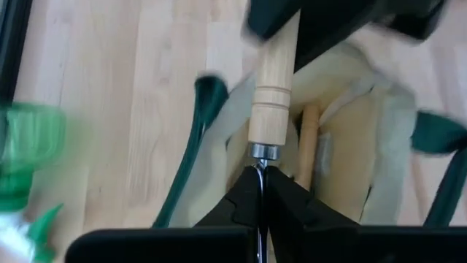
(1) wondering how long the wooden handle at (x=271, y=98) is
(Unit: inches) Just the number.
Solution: 1.9
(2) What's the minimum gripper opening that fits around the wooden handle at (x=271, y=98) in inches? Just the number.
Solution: 0.6
